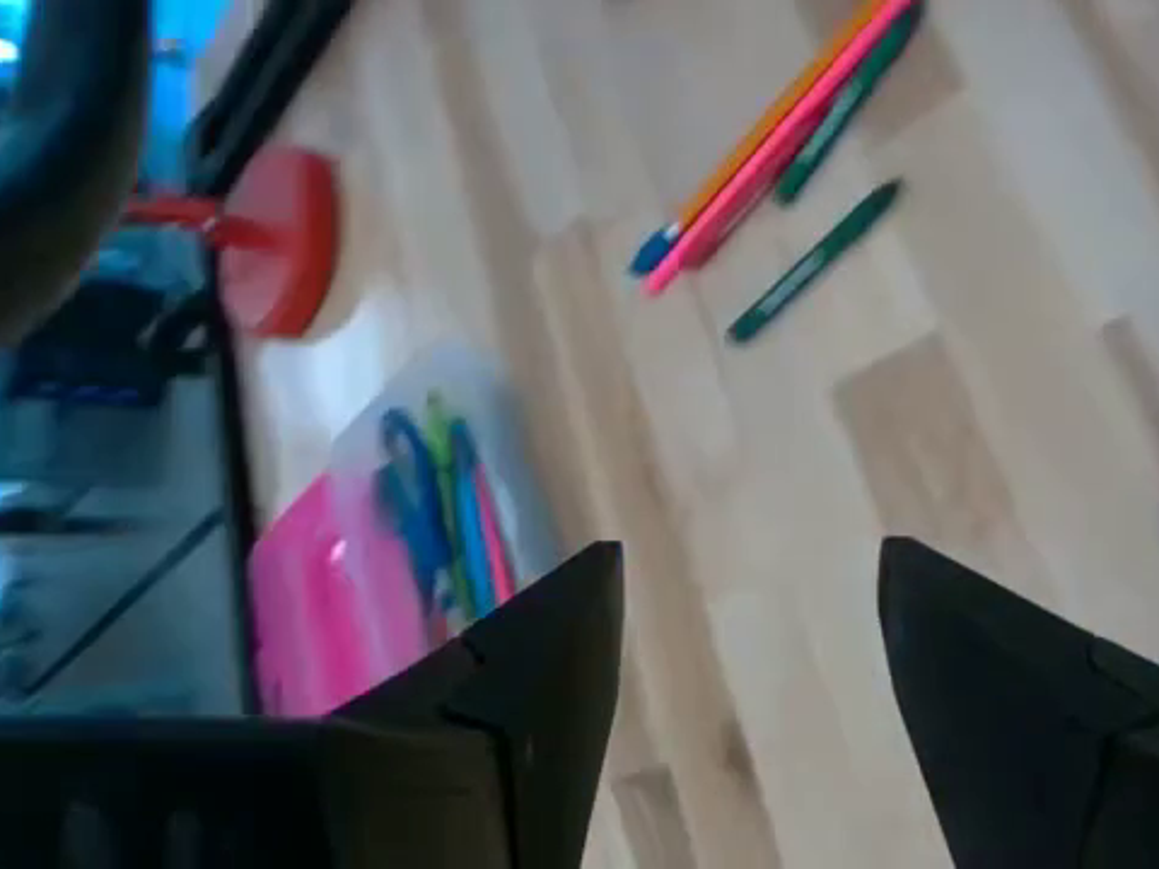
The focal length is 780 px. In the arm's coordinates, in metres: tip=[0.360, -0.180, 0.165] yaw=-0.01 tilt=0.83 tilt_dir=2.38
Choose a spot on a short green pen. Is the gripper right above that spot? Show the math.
Short green pen: at (812, 261)
Spot straight below the gripper: (1060, 578)
Offset right in the image ≈ -0.076 m
Offset up in the image ≈ 0.119 m
Image right, in the arm's axes = (cos(yaw), sin(yaw)) = (cos(-0.01), sin(-0.01)) = (1.000, -0.010)
Image up, in the arm's axes = (-sin(yaw), cos(yaw)) = (0.010, 1.000)
Move = offset right × image right + offset up × image up = -0.076 × (1.000, -0.010) + 0.119 × (0.010, 1.000) = (-0.075, 0.120) m
Goal = tip + move = (0.360, -0.180) + (-0.075, 0.120) = (0.285, -0.060) m
Distance to move = √((-0.075)² + 0.120²) = 0.142 m
Lined up (within 0.02 m)? 0.142 ≥ 0.02, so no
